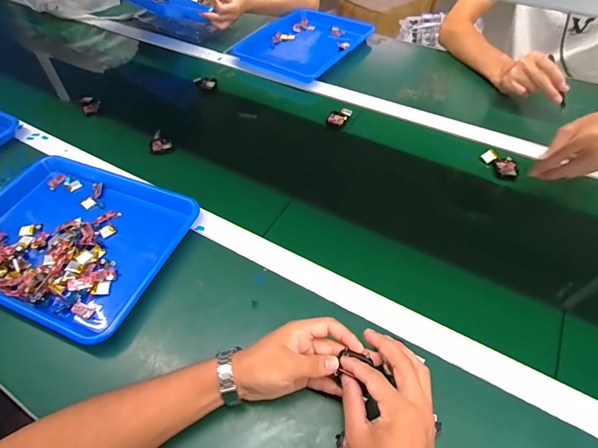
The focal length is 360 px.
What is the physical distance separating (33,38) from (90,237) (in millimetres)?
1060

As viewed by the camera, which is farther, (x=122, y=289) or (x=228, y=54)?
(x=228, y=54)

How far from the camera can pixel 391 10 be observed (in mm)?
2093

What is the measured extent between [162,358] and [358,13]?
2.264 meters

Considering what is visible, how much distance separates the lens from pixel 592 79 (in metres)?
0.866

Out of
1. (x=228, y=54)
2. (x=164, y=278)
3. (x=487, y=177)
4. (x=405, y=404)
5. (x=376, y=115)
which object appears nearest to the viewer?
(x=405, y=404)

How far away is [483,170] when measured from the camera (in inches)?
25.53

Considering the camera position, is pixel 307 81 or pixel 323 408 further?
pixel 307 81

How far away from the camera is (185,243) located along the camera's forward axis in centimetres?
51.3

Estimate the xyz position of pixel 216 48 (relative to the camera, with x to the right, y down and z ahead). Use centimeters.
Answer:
(-22.2, -47.1, 94.5)

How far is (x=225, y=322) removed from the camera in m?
0.460

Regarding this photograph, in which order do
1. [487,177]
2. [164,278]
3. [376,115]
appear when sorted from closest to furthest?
[164,278]
[487,177]
[376,115]

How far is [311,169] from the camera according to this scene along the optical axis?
5.021 ft

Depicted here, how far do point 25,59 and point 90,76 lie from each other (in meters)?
0.186

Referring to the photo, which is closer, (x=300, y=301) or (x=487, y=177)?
(x=300, y=301)

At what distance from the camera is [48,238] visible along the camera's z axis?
0.526m

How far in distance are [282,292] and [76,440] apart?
10.56 inches

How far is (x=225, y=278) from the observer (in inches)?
19.40

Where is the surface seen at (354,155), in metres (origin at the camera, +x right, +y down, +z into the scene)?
(0.210, -0.263, 1.384)

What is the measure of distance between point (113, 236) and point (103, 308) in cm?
12.1

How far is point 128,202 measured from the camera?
57.8cm

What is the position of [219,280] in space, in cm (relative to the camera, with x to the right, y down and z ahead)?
(-11.2, 7.9, 49.1)

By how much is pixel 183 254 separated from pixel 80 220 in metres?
0.189
